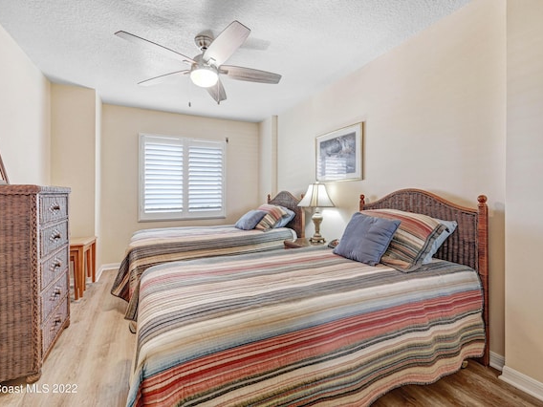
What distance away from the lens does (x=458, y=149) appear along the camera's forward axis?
6.86ft

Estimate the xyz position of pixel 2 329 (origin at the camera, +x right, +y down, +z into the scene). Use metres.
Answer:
(-1.57, 0.73, 1.51)

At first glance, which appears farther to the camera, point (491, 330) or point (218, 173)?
point (218, 173)

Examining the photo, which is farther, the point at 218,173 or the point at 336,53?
the point at 218,173

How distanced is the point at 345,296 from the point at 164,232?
8.62ft

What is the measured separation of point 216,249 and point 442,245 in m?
2.12

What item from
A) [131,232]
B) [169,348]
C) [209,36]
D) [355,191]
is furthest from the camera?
[131,232]

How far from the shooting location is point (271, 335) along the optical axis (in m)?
1.11

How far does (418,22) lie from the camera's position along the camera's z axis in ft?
7.22

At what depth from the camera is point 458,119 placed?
2.09 metres

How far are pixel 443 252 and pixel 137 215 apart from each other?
4136mm

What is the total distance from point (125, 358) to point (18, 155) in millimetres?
2217

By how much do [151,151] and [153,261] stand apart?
237 centimetres

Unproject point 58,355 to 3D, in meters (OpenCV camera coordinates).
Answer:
(-1.54, 1.10, 1.89)

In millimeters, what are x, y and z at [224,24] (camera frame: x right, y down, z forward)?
(-387, -1455, 2170)

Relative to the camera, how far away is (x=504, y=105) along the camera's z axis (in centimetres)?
183

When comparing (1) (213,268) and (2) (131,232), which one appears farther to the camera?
(2) (131,232)

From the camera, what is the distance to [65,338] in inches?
83.9

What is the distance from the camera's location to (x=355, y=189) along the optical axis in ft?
9.99

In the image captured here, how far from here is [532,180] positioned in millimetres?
1605

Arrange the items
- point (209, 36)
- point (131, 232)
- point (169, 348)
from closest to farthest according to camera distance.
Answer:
point (169, 348)
point (209, 36)
point (131, 232)

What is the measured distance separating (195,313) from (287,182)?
3.35 metres

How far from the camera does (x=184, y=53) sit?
8.57ft
